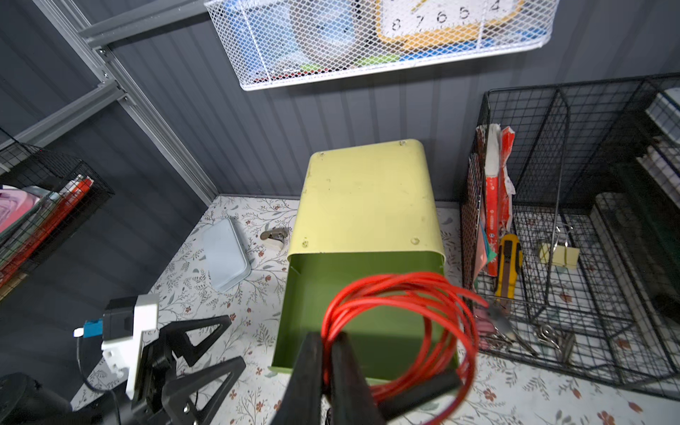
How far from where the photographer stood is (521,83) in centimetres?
36.8

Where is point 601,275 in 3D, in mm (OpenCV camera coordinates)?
(460, 105, 402)

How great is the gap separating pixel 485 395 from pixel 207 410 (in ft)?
1.234

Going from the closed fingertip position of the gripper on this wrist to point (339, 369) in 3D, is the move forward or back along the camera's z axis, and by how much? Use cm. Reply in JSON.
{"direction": "back", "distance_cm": 2.2}

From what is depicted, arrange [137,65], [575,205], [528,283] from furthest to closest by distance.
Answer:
[137,65], [575,205], [528,283]

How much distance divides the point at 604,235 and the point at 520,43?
0.408 m

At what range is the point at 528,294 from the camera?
412 millimetres

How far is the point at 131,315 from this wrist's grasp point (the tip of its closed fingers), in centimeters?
25.6

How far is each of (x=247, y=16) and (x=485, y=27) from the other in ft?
0.919

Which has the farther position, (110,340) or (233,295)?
(233,295)

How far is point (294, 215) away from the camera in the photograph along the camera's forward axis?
67.9 centimetres

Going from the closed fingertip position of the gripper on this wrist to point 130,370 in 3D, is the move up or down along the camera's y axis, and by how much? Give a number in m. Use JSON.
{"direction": "down", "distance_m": 0.104}

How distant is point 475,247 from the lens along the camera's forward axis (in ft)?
1.209

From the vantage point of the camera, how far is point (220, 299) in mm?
565

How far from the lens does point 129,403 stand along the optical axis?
24.1 centimetres

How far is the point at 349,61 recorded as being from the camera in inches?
11.86

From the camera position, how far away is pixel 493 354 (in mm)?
373

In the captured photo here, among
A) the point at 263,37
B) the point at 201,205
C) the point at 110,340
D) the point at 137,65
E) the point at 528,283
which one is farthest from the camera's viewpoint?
the point at 201,205

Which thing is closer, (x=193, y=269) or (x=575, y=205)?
(x=575, y=205)

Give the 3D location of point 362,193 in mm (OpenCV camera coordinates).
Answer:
(47, -21, 344)

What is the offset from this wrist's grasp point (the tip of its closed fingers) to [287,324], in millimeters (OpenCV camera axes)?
(-56, 90, 216)

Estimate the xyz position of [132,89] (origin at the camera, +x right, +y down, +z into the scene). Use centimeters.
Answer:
(-49.1, -27.6, 59.4)

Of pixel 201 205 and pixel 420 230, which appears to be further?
pixel 201 205

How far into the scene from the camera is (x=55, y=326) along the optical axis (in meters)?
0.503

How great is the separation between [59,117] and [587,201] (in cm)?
106.7

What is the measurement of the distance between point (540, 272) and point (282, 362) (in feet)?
1.526

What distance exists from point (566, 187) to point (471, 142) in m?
0.205
